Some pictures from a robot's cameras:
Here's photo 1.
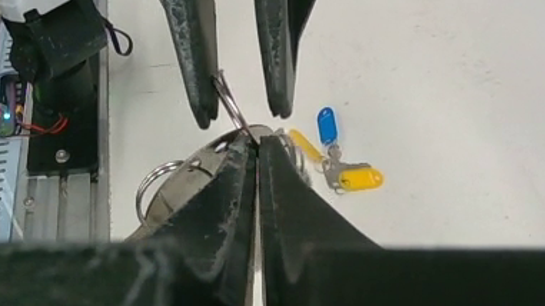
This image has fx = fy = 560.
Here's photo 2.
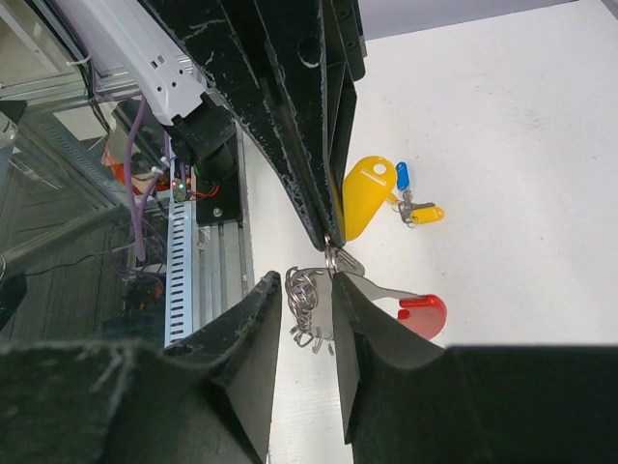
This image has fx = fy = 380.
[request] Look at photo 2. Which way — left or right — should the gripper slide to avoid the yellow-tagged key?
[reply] Left.
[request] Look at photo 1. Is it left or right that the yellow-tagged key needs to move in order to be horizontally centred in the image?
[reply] Left.
